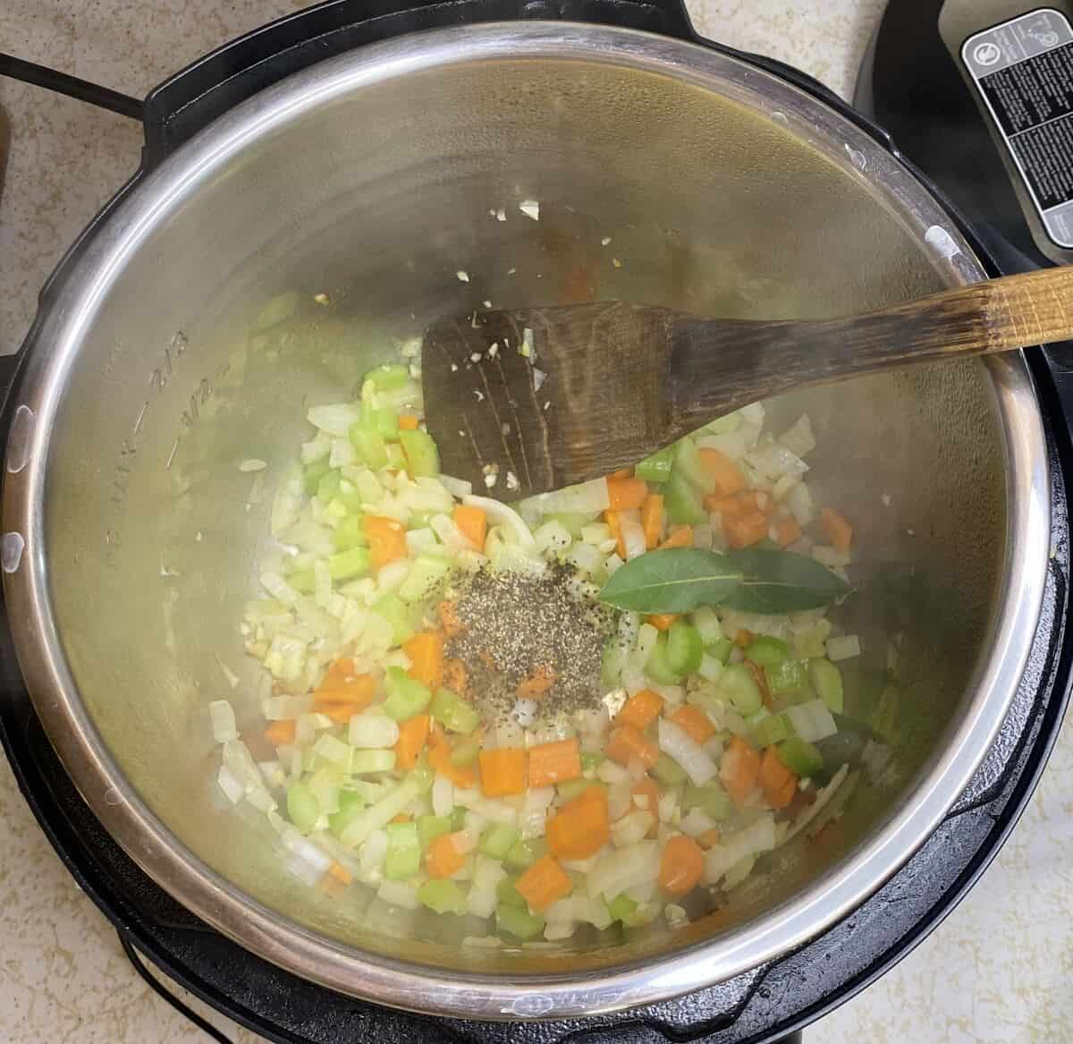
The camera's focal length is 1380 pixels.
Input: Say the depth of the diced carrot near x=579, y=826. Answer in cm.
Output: It's about 40 centimeters away.
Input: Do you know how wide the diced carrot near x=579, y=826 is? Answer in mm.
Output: Just about 17 millimeters.
